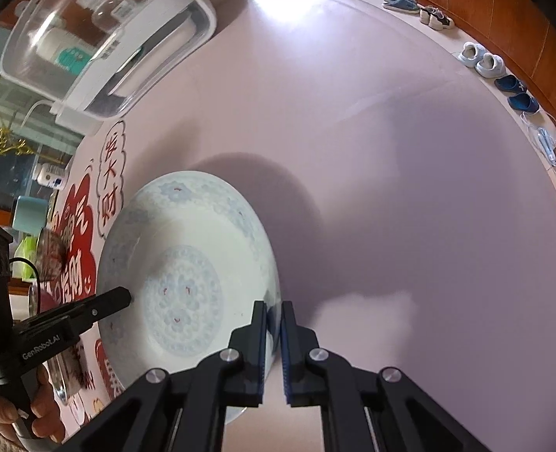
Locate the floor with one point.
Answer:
(453, 41)

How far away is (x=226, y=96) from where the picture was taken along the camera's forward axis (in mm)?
205

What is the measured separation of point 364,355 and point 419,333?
0.114 feet

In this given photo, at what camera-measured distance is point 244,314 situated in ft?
0.46

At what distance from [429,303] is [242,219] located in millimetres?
120

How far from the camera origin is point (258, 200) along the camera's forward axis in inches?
6.48

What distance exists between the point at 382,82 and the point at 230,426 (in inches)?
11.42

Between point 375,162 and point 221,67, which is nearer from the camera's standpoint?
point 375,162

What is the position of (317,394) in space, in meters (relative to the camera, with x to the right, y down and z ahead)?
(0.013, 0.053, 0.061)

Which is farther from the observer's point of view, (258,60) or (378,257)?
(258,60)

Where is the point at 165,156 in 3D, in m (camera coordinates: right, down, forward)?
(-0.116, -0.075, 0.222)

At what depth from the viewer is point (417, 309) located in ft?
0.36

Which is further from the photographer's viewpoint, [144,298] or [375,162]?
[144,298]

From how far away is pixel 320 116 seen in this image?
159 mm

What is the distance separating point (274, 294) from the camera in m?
0.11

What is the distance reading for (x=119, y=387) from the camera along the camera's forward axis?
0.20 meters

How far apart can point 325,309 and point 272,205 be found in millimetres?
75

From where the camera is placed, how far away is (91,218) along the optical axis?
0.921 ft
